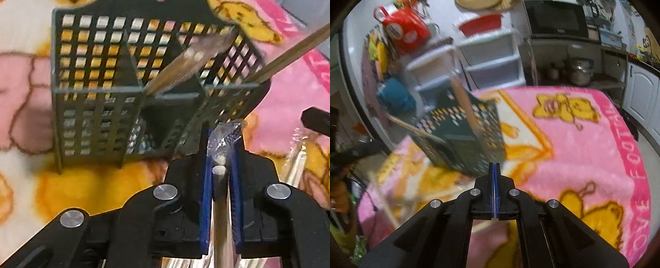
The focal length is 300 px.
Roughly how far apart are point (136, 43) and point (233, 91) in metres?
0.094

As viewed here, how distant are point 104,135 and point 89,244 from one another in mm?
165

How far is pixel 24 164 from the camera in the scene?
251mm

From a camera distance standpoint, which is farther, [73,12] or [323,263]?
[73,12]

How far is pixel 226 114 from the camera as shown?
262mm

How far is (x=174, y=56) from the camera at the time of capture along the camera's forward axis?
0.257 m

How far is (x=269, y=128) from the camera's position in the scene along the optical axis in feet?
1.171

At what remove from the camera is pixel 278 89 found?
1.368ft

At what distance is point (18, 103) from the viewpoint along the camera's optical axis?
0.929 feet

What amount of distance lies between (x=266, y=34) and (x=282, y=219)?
501mm

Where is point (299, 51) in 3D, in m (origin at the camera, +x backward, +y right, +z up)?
(-0.202, 0.101, 0.060)

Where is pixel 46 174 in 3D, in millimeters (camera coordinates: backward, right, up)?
(-253, -107, -41)

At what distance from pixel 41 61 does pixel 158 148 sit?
174mm

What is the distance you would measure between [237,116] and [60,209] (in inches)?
7.09

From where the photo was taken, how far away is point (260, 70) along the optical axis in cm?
23.4

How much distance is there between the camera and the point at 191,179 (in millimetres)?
94

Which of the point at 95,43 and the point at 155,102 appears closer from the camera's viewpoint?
the point at 155,102

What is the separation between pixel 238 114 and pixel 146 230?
211mm

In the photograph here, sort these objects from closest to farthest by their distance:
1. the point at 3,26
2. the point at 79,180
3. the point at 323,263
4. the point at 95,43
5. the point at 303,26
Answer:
the point at 323,263 → the point at 95,43 → the point at 79,180 → the point at 3,26 → the point at 303,26

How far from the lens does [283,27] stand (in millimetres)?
555

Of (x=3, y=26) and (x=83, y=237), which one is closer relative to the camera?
(x=83, y=237)

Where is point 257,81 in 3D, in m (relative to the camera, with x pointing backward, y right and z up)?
(-0.238, 0.077, 0.043)

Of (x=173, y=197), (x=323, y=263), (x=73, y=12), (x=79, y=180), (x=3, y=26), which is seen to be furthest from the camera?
(x=3, y=26)
